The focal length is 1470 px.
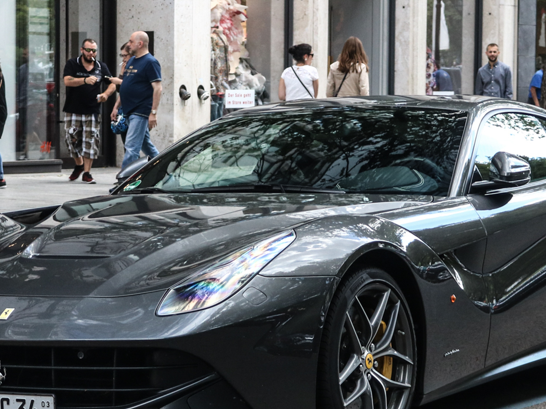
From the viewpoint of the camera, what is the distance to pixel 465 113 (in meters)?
6.69

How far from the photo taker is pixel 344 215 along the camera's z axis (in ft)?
18.5

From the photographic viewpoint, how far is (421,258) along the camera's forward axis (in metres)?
5.75

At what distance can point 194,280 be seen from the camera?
5.07 meters

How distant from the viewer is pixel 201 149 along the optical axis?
6.75 m

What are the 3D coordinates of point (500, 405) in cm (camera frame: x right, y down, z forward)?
(103, 91, 662)

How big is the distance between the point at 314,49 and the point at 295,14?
676 mm

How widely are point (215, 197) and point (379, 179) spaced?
70cm

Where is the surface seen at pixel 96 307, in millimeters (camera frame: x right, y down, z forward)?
(-605, 353, 5014)

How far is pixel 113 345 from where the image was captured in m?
4.91

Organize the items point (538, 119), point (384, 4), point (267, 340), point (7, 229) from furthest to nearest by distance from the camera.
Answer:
point (384, 4) > point (538, 119) > point (7, 229) > point (267, 340)

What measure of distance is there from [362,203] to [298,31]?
19.1 meters

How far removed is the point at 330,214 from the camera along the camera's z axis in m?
5.63

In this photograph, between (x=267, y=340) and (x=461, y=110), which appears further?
(x=461, y=110)

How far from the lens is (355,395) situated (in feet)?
17.7

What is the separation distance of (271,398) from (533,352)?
190cm

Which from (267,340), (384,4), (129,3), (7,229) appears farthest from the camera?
(384,4)

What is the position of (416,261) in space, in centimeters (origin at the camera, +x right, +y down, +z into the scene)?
(55, 22, 570)

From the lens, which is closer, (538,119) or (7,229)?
(7,229)

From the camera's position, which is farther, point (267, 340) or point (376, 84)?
point (376, 84)

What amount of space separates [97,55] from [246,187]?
1591 centimetres

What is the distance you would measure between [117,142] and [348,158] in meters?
16.1

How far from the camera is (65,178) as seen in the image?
19.8 m
